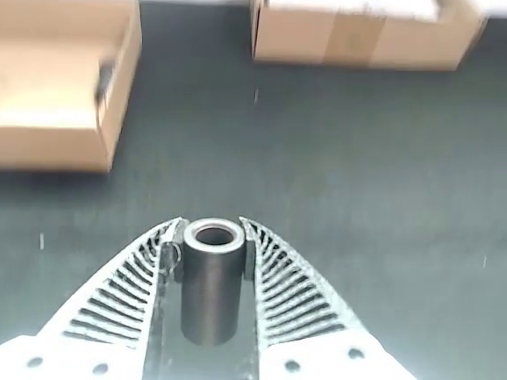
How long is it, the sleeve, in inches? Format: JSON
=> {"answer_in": 1.6}
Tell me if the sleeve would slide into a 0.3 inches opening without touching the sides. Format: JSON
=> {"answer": false}
